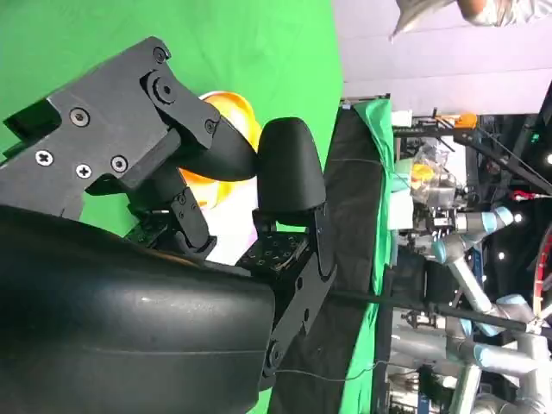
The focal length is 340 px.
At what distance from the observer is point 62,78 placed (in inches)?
8.96
